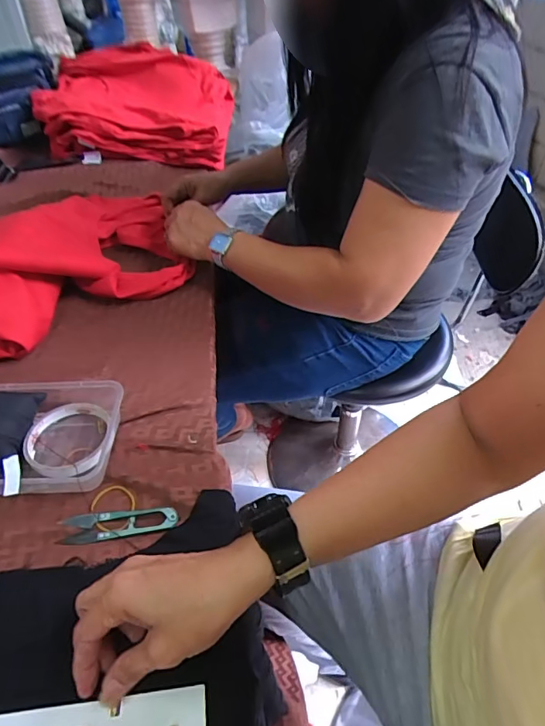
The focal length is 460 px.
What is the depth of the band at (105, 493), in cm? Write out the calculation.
Edges: (98, 525), (135, 498)
Physical span: about 4.3 cm
Span in the image = sqrt((135 - 98)^2 + (525 - 498)^2) = 46 px
Depth = focal length * physical span / span in the image = 460 * 4.3 / 46 = 43.0 cm
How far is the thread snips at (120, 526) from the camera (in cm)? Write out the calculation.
Edges: (64, 526), (177, 513)
Physical span: about 10.1 cm
Span in the image = sqrt((177 - 64)^2 + (526 - 513)^2) = 114 px
Depth = focal length * physical span / span in the image = 460 * 10.1 / 114 = 40.8 cm
